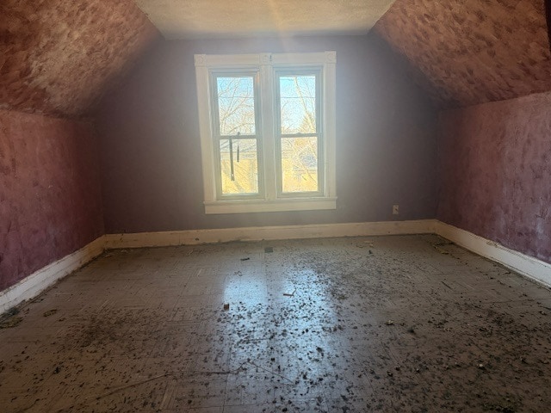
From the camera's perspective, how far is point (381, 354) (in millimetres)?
1898

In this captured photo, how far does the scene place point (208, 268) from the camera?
3367 mm

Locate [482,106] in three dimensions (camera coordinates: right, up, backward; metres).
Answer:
(2.09, 1.01, -3.38)

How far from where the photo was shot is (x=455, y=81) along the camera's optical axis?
11.0ft

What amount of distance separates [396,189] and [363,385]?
9.99 ft

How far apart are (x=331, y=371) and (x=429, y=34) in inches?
118

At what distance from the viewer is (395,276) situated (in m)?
3.02

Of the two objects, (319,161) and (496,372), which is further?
(319,161)

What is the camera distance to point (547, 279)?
8.83 feet

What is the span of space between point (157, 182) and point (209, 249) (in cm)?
103

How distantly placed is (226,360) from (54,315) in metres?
1.50

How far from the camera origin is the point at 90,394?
164 cm

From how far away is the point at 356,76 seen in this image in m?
4.05

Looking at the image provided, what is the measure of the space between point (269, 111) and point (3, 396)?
11.2 feet

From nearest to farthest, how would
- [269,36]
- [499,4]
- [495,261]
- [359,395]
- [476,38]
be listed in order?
[359,395] < [499,4] < [476,38] < [495,261] < [269,36]

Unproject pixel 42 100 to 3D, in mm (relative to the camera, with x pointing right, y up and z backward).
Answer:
(-2007, 916, -2887)

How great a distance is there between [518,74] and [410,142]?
1593 mm

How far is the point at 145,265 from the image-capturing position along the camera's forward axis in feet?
11.5

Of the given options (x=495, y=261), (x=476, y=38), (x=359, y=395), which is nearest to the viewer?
(x=359, y=395)

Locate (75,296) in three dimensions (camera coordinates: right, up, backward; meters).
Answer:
(-1.68, -0.75, -2.81)

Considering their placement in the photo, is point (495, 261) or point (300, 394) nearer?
point (300, 394)

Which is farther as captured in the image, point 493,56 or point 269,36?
point 269,36

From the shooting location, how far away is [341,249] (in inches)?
150
